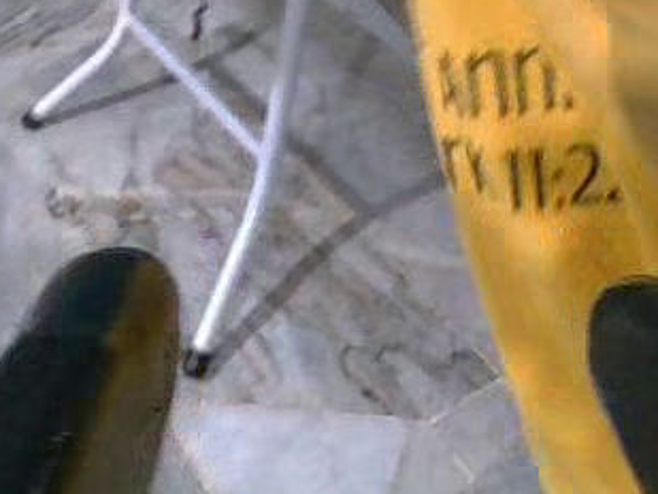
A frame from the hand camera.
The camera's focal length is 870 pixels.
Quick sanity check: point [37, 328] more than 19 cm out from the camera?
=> no
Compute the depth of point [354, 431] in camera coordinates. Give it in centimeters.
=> Roughly 85.2 cm.
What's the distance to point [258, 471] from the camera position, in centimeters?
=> I'd say 84.6 cm.
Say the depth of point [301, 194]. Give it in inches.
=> Looks like 41.5 in.
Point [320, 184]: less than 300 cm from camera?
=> yes
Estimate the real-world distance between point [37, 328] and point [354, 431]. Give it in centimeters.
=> Around 79.5 cm.
